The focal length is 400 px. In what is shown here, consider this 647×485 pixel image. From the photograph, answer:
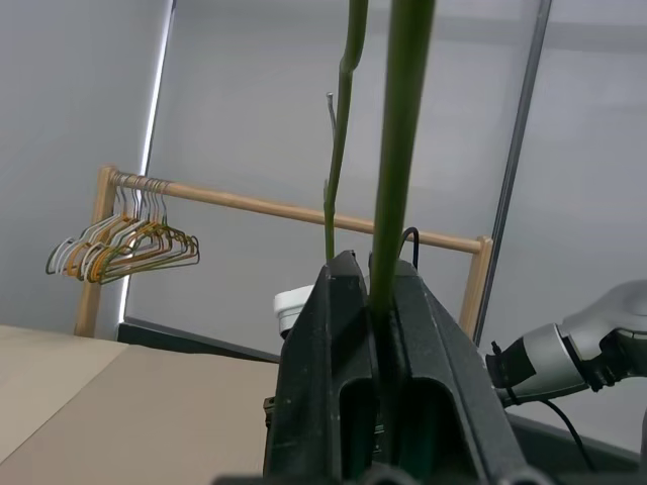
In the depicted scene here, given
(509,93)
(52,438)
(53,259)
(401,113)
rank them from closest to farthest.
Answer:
1. (401,113)
2. (52,438)
3. (53,259)
4. (509,93)

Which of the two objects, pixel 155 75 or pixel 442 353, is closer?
pixel 442 353

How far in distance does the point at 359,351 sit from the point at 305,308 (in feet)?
0.050

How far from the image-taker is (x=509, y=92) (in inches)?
47.59

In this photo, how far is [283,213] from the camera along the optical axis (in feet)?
2.582

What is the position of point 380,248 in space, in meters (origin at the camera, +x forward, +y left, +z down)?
(0.067, -0.009, 0.001)

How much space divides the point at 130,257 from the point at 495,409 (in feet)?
2.522

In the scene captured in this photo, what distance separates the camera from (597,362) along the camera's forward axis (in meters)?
0.366

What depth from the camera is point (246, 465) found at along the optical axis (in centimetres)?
45.2

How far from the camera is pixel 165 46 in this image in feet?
4.470

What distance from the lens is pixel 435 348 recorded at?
0.064 metres

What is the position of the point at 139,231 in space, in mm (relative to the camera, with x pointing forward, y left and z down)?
(750, 351, -21)

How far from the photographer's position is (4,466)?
0.388 metres

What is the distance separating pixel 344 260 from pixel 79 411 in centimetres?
56.0

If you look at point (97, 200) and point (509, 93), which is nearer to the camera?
point (97, 200)

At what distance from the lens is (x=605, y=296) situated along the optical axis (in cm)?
39.7

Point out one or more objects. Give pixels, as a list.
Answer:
- olive wire [399,152]

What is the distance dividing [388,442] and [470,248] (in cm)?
75.3
